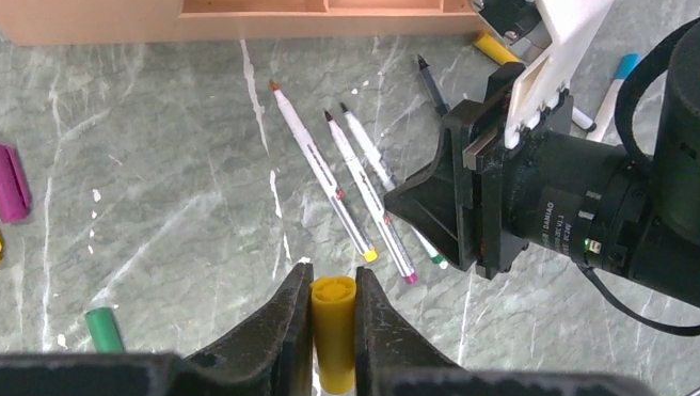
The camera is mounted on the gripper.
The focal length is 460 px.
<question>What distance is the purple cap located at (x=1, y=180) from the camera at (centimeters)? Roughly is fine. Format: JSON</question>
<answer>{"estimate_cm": 24}</answer>
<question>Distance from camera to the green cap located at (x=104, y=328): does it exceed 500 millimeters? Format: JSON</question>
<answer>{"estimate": false}</answer>
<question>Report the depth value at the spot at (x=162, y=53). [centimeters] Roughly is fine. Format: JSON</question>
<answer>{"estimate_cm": 27}</answer>
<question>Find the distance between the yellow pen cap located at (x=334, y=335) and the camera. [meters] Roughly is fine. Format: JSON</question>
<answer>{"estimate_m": 0.12}</answer>
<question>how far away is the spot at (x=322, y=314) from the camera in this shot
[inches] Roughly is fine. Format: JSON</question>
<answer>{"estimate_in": 4}</answer>
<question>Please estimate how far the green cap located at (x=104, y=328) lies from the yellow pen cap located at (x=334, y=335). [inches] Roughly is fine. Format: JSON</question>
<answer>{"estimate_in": 8}</answer>
